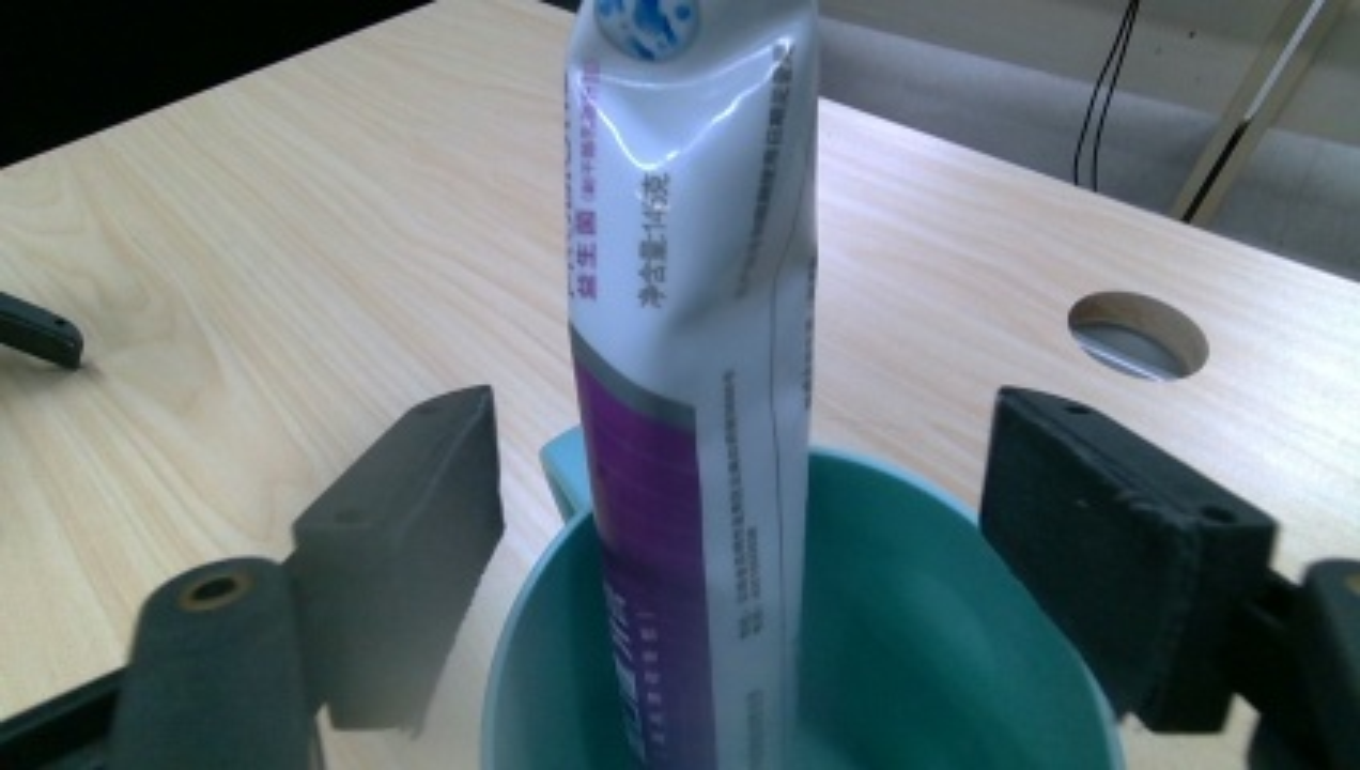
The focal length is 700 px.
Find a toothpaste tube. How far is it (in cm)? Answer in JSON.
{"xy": [691, 72], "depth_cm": 8.3}
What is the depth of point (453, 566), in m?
0.081
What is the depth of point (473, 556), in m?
0.088
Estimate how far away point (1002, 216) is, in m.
0.327
